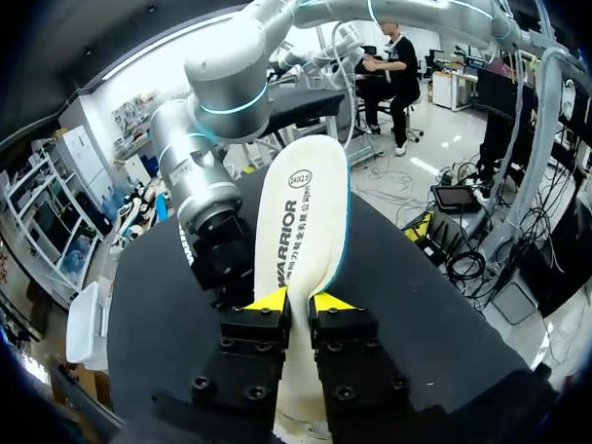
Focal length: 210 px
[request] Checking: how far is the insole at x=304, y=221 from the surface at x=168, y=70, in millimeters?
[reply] 4676
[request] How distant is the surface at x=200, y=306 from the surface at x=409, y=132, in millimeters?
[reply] 2535
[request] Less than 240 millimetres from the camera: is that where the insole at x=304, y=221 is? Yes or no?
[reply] yes
